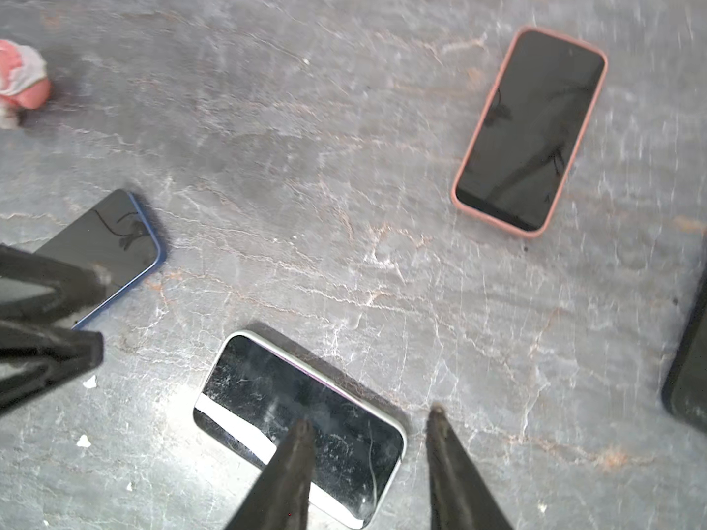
**Question:** For the pink-cased phone, is its width over 20 centimetres? Write 1 for yes and 0 for no.
**Answer:** 0

**Question:** Please, the length of the pink-cased phone, in centimetres? Reply in plain English.
**Answer:** Judging from the image, the pink-cased phone is about 15.2 centimetres long.

**Question:** Give me the direct distance from the small pink toy seen at [8, 81] to the pink-cased phone seen at [528, 132]. Use centimetres. Reply in plain English.
**Answer:** Measured point to point, the small pink toy and the pink-cased phone are 40.8 centimetres apart.

